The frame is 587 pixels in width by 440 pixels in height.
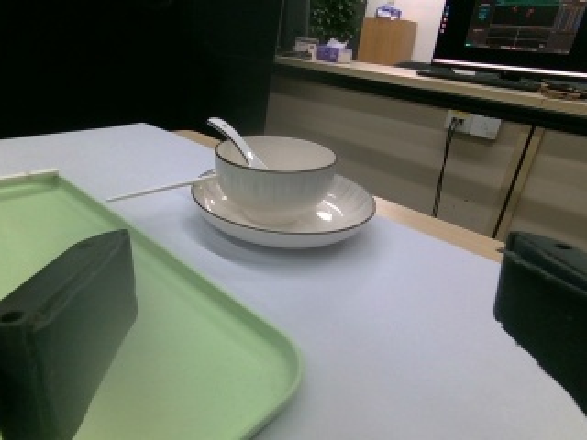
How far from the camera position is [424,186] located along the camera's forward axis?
1.600m

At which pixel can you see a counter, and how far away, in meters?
[400, 81], 1.506 meters

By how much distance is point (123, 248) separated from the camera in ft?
0.266

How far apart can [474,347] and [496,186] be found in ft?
4.360

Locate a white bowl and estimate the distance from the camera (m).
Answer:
[276, 178], 0.325 m

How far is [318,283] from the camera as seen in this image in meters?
0.314

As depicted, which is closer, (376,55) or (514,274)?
(514,274)

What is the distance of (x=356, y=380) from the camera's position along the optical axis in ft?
0.753

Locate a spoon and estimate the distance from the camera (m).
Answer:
[233,140], 0.387 m

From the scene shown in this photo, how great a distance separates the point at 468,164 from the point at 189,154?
1.203 metres

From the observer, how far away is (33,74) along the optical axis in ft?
2.619

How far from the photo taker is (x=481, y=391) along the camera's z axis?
0.233 m

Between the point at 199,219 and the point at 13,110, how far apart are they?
65.6 centimetres

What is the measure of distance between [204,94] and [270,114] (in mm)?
847

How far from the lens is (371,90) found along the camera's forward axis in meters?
1.620

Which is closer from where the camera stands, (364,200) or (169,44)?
(364,200)

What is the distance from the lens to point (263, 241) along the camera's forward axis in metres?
0.330

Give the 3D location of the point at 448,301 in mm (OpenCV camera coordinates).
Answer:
(119, 63, 312)

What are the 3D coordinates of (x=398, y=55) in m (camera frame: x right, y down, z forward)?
(0.933, -1.457, 3.557)

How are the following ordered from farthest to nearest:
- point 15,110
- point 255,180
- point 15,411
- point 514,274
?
point 15,110, point 255,180, point 514,274, point 15,411
